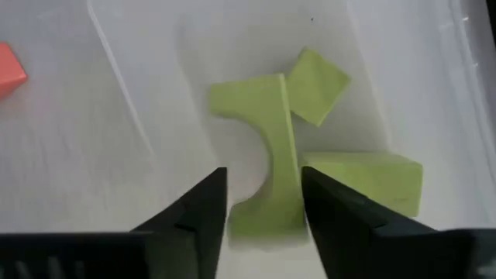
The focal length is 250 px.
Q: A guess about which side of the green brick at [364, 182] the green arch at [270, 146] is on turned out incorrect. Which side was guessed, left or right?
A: Right
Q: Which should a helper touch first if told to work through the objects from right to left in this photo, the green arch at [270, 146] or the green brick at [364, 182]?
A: The green brick
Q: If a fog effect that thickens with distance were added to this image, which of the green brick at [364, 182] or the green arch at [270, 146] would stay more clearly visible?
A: The green arch
